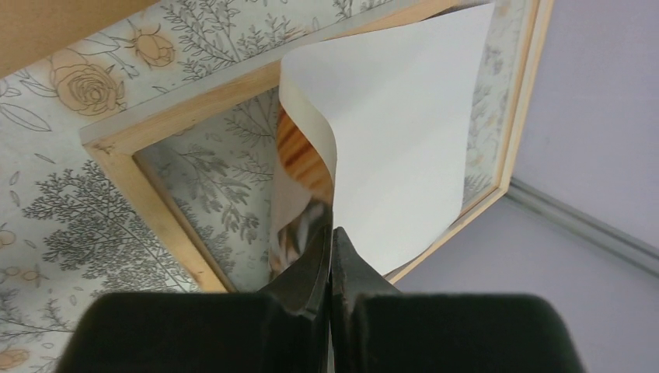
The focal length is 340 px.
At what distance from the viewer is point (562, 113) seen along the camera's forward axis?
0.45 m

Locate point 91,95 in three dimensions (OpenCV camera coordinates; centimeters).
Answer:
(-12.6, -4.9, 17.4)

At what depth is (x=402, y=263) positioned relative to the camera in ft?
1.49

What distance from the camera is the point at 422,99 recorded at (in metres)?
0.32

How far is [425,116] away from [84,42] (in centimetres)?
27.7

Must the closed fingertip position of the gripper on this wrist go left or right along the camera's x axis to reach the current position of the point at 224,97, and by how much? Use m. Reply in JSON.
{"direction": "left", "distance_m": 0.062}

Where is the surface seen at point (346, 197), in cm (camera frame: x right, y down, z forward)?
(1.3, 0.7, 31.0)

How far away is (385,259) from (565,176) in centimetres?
31.0

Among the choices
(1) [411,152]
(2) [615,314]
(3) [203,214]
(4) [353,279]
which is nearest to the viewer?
(4) [353,279]

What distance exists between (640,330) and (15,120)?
0.61 m

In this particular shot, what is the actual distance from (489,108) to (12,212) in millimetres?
454

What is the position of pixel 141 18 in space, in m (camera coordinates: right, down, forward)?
(-0.098, -0.088, 0.170)

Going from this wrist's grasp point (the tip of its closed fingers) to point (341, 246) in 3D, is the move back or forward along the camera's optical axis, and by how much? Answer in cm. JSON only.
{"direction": "back", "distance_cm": 3.6}

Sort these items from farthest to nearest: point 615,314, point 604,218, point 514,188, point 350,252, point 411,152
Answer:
1. point 514,188
2. point 604,218
3. point 615,314
4. point 411,152
5. point 350,252

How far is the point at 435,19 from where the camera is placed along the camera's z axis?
0.28m

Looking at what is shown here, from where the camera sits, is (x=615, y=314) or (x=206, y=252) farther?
(x=615, y=314)

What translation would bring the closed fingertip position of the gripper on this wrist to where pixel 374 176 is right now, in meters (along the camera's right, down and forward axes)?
(0.042, -0.032, 0.179)

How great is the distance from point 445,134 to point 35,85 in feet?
1.14

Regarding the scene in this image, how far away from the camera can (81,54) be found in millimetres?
163

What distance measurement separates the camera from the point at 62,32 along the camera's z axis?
15.3 centimetres

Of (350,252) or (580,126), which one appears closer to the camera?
(350,252)

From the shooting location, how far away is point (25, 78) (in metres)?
0.16

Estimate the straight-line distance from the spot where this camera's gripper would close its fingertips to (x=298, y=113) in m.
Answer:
0.06

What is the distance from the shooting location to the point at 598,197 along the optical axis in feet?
1.54

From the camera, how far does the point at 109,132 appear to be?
0.559 ft

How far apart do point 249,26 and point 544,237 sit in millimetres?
518

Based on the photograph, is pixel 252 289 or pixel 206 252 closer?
pixel 206 252
